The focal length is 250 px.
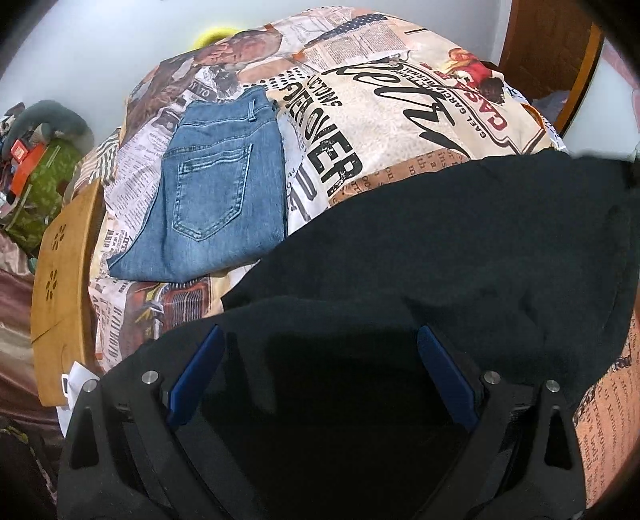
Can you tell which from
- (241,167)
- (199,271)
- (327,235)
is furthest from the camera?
(241,167)

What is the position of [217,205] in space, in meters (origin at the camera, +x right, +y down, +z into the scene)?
(-0.123, -0.063, 0.269)

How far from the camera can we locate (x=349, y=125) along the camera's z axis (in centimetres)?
21.8

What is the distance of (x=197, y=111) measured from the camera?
1.065 feet

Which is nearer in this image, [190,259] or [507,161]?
[507,161]

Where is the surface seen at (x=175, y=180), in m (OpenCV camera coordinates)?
(-0.208, -0.112, 0.296)

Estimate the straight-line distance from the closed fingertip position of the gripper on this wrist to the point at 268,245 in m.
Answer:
0.115

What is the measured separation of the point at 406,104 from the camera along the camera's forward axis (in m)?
0.224

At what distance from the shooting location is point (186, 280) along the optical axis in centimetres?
25.2

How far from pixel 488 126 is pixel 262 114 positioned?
0.310m

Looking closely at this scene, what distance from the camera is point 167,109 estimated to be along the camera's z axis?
35.3cm

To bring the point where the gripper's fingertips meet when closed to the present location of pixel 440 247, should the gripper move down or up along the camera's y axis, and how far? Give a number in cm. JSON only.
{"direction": "up", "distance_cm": 4.2}

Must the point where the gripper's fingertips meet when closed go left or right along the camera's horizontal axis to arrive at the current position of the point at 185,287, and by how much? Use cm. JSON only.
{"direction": "left", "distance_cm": 15.5}

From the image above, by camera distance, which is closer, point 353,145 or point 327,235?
point 327,235

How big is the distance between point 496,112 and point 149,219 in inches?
19.88

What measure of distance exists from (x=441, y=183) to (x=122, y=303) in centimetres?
34.4

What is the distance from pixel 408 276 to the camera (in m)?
0.145

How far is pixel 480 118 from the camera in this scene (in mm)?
228

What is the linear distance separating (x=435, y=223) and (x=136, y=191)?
1.366 feet

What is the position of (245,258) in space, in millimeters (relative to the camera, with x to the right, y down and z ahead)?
(-74, -1, 235)

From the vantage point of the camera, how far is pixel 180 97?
1.184 ft

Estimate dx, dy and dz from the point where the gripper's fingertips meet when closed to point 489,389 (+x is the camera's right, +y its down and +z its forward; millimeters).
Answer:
(56, 9, -72)

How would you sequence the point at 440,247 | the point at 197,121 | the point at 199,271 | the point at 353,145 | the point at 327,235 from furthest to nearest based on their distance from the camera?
the point at 197,121 > the point at 199,271 > the point at 353,145 > the point at 327,235 > the point at 440,247

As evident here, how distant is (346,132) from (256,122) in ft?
0.537

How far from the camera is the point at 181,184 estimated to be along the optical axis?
0.293m

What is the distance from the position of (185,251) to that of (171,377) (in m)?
0.220

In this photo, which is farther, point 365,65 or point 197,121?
point 197,121
